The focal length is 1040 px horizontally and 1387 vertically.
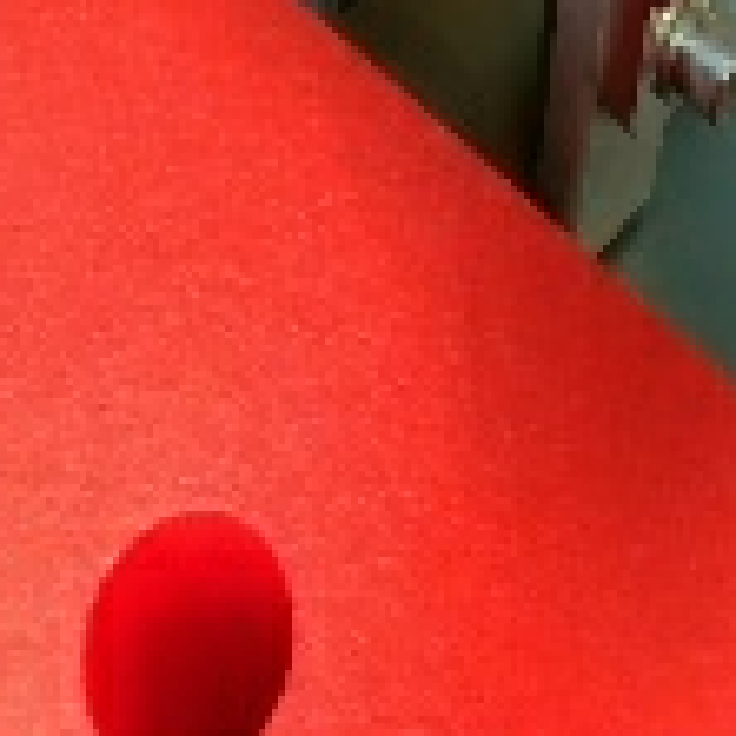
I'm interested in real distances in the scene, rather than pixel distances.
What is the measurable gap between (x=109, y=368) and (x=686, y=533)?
4.6 cm

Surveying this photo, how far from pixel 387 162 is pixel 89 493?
1.26 inches

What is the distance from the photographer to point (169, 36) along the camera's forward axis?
0.098 meters

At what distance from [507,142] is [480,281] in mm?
58

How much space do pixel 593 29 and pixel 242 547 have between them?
0.207 feet

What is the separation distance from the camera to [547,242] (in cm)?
8.5

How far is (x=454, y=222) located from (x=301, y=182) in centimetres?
1.4

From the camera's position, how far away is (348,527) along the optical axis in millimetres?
77

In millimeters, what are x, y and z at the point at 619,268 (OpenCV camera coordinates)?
(35, -10, 143)

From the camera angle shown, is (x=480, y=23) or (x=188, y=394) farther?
(x=480, y=23)

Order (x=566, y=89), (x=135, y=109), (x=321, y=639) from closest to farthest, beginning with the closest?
1. (x=321, y=639)
2. (x=135, y=109)
3. (x=566, y=89)

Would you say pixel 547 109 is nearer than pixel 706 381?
No

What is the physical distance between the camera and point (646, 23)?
0.383ft

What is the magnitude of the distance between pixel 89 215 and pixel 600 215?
7.3 cm

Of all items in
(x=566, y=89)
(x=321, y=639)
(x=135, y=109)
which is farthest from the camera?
(x=566, y=89)

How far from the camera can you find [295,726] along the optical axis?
7.2 centimetres

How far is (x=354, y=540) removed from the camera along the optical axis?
0.077 m

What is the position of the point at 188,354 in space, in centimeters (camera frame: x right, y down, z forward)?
(-1.4, -0.1, 8.4)

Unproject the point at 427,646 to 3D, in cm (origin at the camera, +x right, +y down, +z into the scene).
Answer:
(0.4, 1.5, 7.3)

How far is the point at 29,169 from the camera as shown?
93 millimetres

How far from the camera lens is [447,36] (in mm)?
139

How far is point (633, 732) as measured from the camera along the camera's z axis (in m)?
0.069

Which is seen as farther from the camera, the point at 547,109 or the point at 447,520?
the point at 547,109
